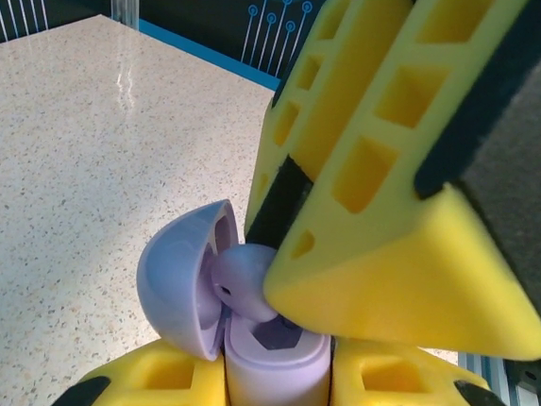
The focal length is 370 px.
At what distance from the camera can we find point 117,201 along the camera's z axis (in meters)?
0.386

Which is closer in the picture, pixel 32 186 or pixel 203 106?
pixel 32 186

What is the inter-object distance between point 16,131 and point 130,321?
27.7 centimetres

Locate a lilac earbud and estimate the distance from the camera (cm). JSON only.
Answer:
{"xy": [240, 279], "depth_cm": 6.5}

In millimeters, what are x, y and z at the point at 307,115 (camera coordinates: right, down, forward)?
(7, -17, 70)

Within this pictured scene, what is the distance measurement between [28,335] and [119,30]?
0.569 m

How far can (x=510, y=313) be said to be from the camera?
0.044 meters

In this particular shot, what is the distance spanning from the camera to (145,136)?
47.2 cm

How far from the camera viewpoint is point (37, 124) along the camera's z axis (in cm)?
43.8

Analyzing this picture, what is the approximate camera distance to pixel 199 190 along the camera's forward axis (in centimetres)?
42.8

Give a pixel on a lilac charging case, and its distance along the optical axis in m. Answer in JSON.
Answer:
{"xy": [274, 362], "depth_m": 0.063}

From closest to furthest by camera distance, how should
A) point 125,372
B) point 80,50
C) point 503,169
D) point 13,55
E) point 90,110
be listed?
point 503,169 < point 125,372 < point 90,110 < point 13,55 < point 80,50

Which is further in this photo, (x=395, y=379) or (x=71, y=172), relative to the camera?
(x=71, y=172)

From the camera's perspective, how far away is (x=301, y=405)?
0.218 feet

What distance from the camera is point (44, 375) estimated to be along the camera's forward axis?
25.9 centimetres

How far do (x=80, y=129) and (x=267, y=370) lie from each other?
0.465 meters

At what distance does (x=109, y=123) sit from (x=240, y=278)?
1.535 ft

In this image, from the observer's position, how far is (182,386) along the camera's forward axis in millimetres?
69

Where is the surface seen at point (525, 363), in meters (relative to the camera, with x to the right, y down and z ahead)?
(0.252, 0.159, 0.355)
